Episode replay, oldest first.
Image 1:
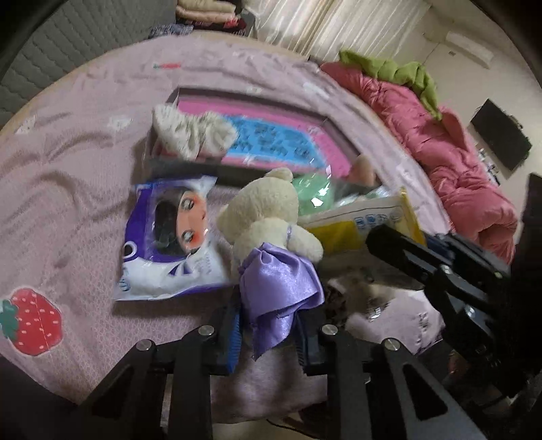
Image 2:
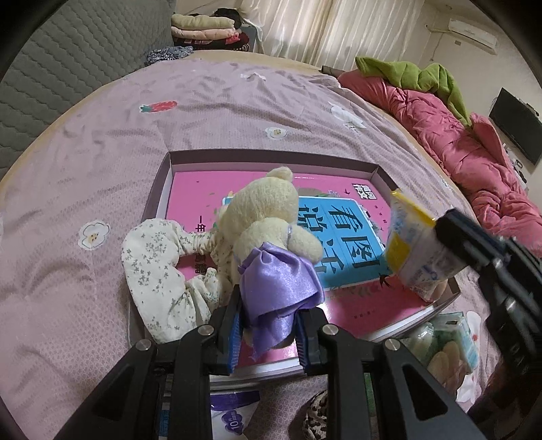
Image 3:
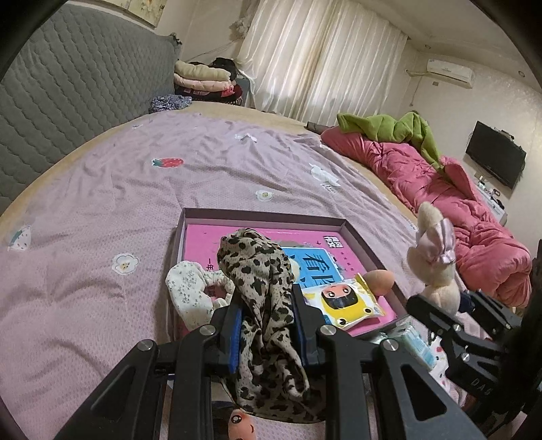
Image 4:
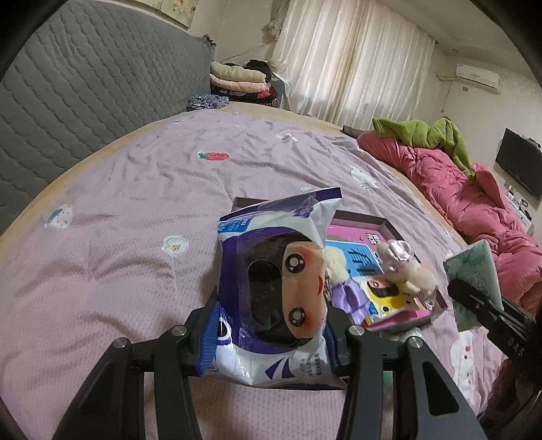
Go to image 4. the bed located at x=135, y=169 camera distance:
13.9 in.
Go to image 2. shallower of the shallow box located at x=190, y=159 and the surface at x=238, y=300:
The surface at x=238, y=300.
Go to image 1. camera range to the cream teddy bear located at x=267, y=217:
4.6 in.
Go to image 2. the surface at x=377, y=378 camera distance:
2.2 in.
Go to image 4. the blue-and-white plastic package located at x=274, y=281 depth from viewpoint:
3.6 in.
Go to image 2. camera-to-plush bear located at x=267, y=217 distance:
4.7 in.
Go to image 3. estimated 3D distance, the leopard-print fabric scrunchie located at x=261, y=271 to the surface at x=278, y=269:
0.5 in.
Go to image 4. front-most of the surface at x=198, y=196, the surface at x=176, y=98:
The surface at x=198, y=196.
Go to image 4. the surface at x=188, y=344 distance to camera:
2.8 in.
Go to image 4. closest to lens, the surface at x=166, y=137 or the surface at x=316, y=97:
The surface at x=166, y=137.
